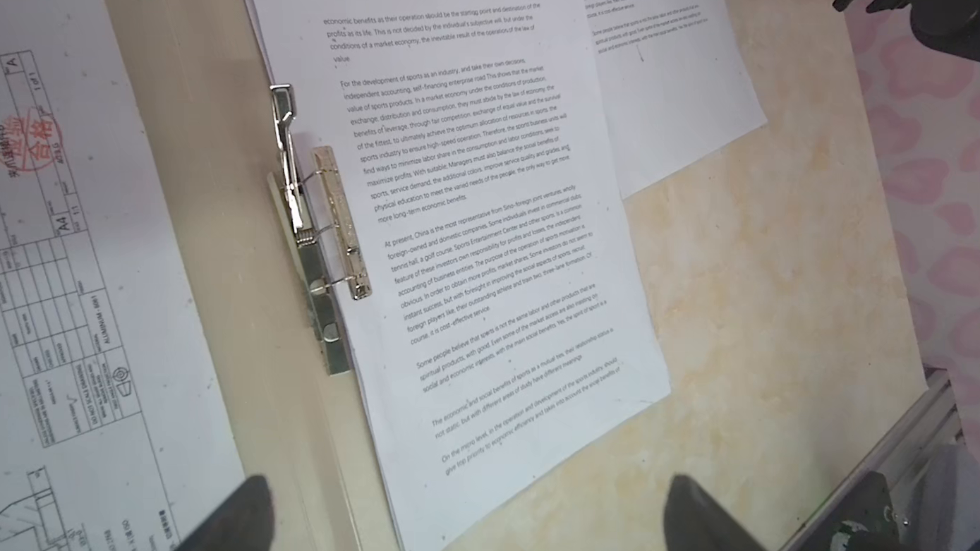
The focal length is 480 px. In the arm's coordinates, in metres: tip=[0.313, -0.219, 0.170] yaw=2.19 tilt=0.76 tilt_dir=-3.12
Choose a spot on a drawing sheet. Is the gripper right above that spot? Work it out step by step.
Drawing sheet: pixel (18, 437)
Going straight down, the gripper lands at: (307, 387)
Offset right in the picture ≈ -0.107 m
Offset up in the picture ≈ -0.009 m
Picture right, in the arm's axes = (cos(yaw), sin(yaw)) = (cos(2.19), sin(2.19)) = (-0.580, 0.814)
Picture up, in the arm's axes = (-sin(yaw), cos(yaw)) = (-0.814, -0.580)
Move = offset right × picture right + offset up × picture up = -0.107 × (-0.580, 0.814) + (-0.009) × (-0.814, -0.580) = (0.069, -0.082) m
Goal = tip + move = (0.313, -0.219) + (0.069, -0.082) = (0.382, -0.301) m
Length of the move = √(0.069² + (-0.082)²) = 0.107 m
Lined up (within 0.02 m)? 0.107 ≥ 0.02, so no
